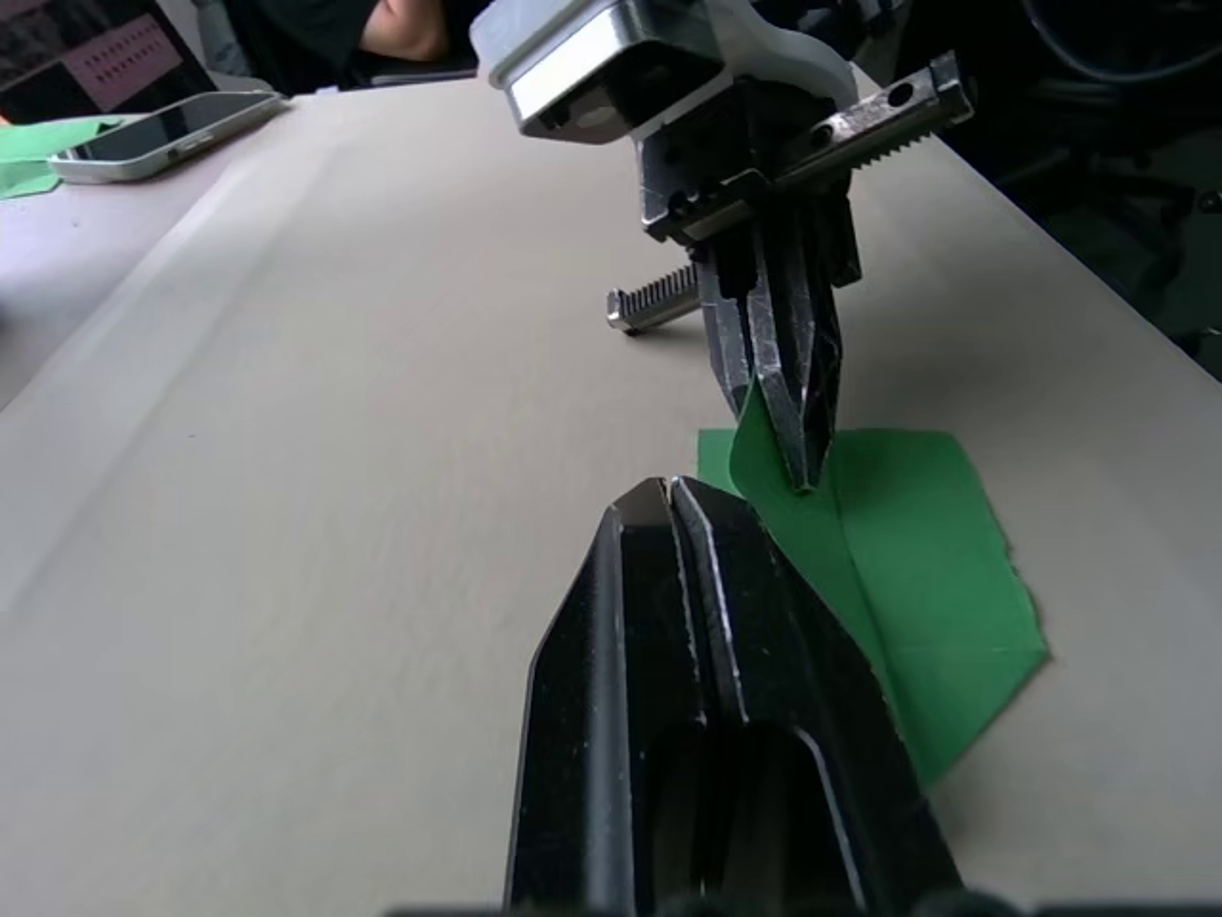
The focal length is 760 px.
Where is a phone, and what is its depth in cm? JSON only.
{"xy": [134, 151], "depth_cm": 48.9}
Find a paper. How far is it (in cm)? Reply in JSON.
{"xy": [898, 539], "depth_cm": 18.2}
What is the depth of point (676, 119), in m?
0.18
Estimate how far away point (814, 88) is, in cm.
19.5
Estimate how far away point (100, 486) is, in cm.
23.5
